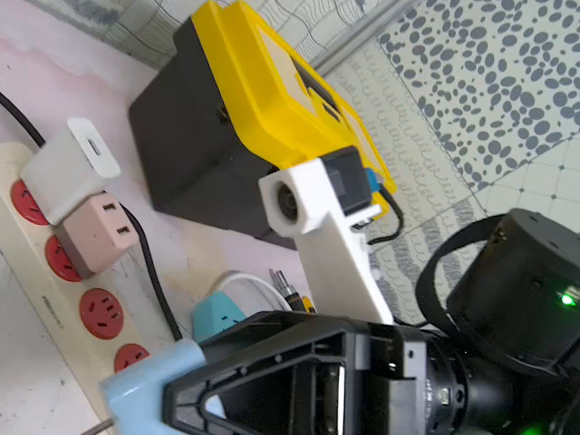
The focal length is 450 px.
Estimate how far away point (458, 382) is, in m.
0.23
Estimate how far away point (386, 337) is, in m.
0.20
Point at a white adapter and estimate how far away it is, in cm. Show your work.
Position in the image: (69, 171)
Edges: (32, 196), (103, 141)
Size in pixels = sqrt((103 - 32)^2 + (196 - 141)^2) = 90 px
Actual size: about 6.4 cm
Distance from the camera = focal length * actual size / size in pixels = 450 * 6.4 / 90 = 32.0 cm
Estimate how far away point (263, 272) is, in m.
0.61
